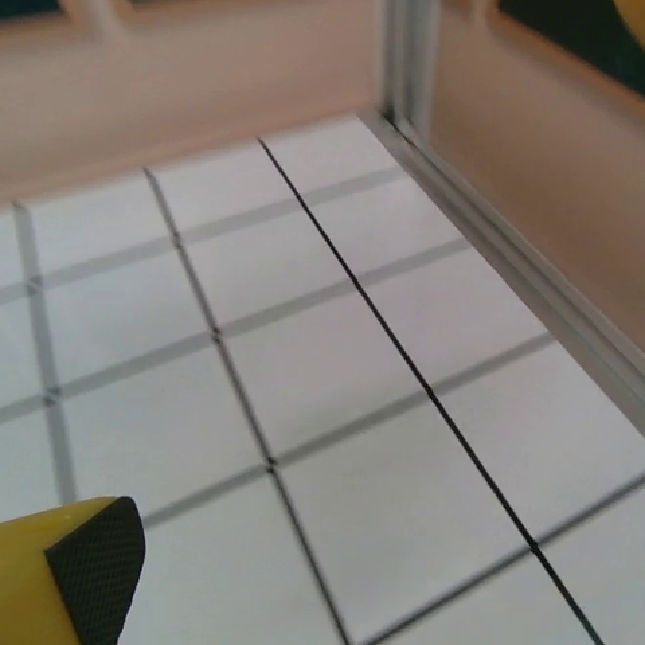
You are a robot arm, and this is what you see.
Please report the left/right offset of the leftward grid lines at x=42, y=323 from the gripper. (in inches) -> 9.0 inches to the left or so.
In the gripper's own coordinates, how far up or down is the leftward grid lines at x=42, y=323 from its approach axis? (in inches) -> Shift 3.1 inches down.
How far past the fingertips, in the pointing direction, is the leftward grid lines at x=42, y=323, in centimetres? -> Estimated 24.3 centimetres.
